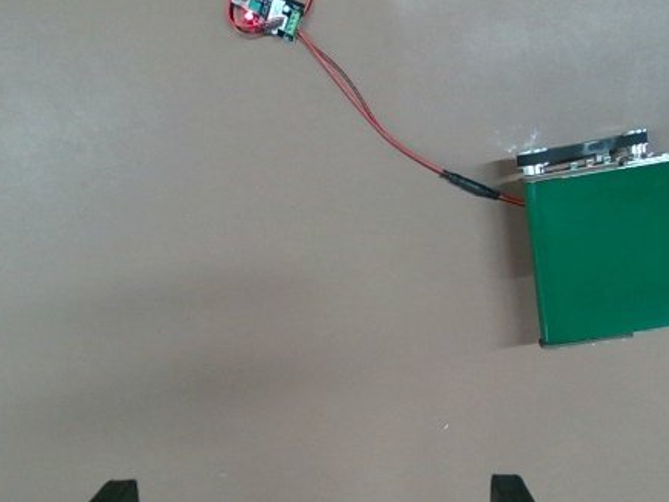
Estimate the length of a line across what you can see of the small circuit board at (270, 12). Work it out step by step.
Physical size ~ 5.1 cm
Opposite edges: (247, 3), (298, 23)
Size in the image = sqrt((298 - 247)**2 + (23 - 3)**2) = 55 px
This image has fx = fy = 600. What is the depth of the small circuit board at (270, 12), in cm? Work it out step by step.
Distance from the camera = focal length * physical size / size in the image = 600 * 5.1 / 55 = 55.6 cm
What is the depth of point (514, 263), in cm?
59.4
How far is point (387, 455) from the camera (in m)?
0.64
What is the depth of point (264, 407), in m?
0.64
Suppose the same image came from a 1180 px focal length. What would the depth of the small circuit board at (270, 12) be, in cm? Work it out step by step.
Distance from the camera = focal length * physical size / size in the image = 1180 * 5.1 / 55 = 109.4 cm
